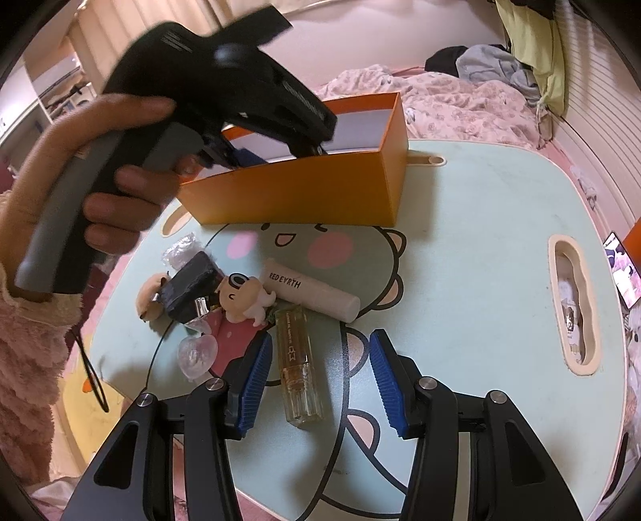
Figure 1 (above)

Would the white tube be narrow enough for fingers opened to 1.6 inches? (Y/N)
Y

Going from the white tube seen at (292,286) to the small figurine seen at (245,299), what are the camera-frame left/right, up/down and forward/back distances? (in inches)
left 1.1 inches; down 0.3 inches; back 0.4 inches

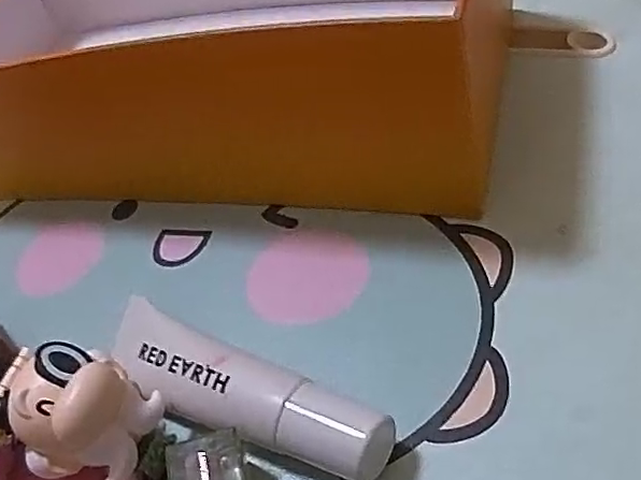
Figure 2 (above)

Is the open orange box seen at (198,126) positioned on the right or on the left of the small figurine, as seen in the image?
right

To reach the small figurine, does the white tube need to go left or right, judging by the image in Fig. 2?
left

